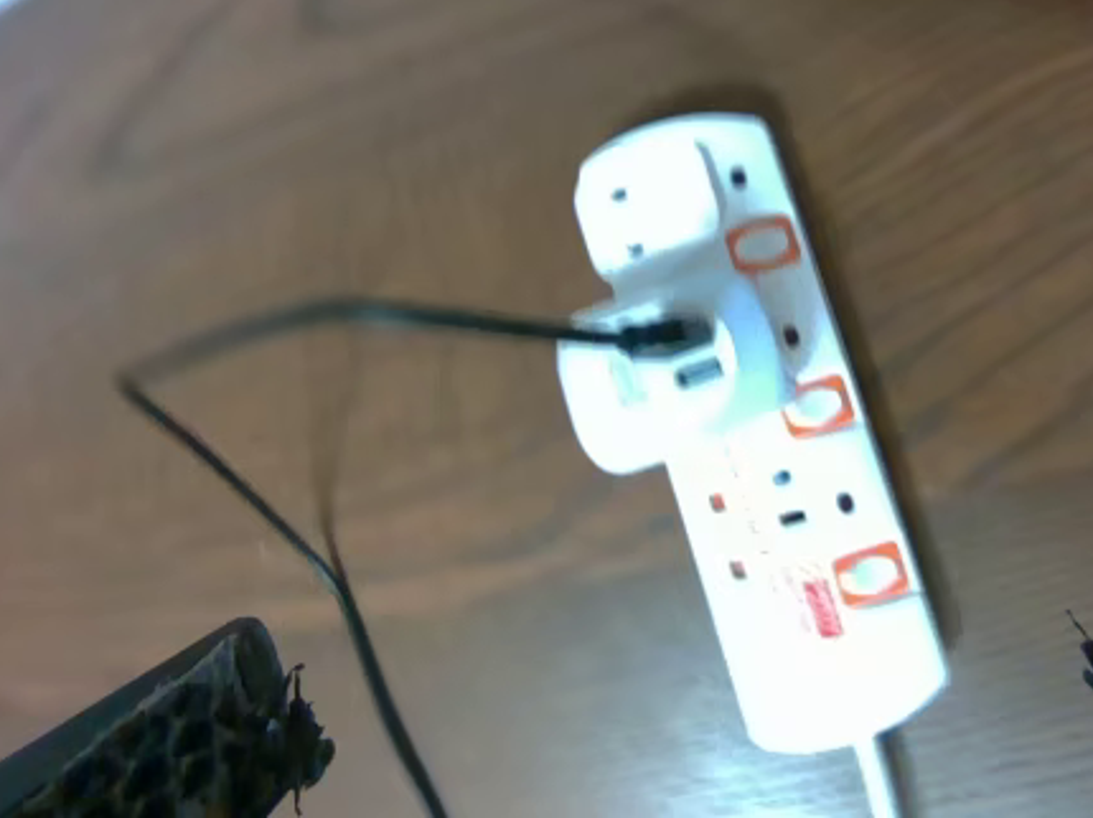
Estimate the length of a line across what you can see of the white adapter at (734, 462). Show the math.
Real span ≈ 20.8 cm
Edge pixels: (625, 135), (830, 747)
Span in the image = √((830 - 625)² + (747 - 135)²) = 645 px
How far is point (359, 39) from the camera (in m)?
0.34
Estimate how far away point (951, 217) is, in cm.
27.1
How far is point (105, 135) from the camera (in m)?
0.39
